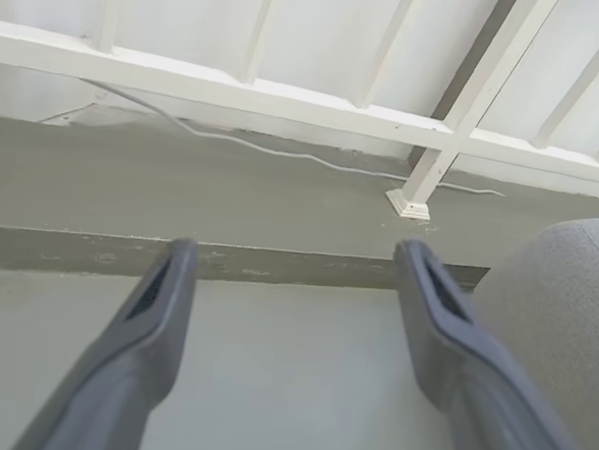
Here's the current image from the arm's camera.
The point at (588, 15) vs the point at (532, 174), which is nearer the lens?

The point at (588, 15).

Estimate how far from the lens the point at (90, 138) is. [centimetres]

Approx. 75.5 cm.

Depth to the point at (482, 12), please. [centimetres]

Approx. 93.5 cm.

